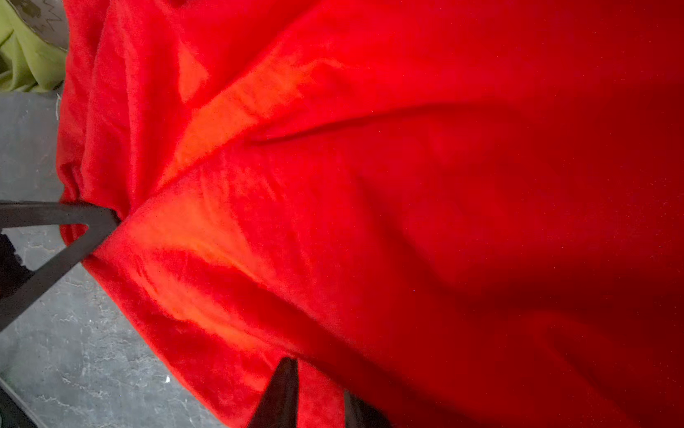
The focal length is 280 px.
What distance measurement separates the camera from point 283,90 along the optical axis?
0.09 m

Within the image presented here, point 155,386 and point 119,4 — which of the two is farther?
point 155,386

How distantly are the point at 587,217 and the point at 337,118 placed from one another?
0.217 feet

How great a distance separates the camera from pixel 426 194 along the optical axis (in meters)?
0.08

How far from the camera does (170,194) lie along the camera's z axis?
0.378 feet

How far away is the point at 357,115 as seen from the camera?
0.278 feet

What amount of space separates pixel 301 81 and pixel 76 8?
129 mm

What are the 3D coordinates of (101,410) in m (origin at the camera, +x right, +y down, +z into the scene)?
(-0.222, 0.169, 0.238)

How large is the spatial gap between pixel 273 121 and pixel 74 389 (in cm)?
34.9

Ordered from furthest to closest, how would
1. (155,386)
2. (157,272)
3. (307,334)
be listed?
1. (155,386)
2. (157,272)
3. (307,334)

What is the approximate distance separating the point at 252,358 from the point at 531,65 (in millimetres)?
132

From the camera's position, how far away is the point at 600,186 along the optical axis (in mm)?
65

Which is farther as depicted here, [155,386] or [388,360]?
[155,386]

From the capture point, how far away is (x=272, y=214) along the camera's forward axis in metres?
0.09

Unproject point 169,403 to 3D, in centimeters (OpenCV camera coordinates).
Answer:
(-13.0, 13.3, 19.9)

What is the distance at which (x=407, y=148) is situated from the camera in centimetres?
7.8

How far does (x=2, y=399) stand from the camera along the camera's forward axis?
1.035 ft

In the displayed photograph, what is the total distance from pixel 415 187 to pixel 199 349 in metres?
0.12

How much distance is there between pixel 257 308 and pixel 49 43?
28.7 cm

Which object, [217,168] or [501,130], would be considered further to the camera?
[217,168]

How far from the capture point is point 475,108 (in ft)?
0.24

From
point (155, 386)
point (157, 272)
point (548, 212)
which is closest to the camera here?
point (548, 212)

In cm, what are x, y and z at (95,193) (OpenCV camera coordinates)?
(-14.2, -1.1, 14.8)
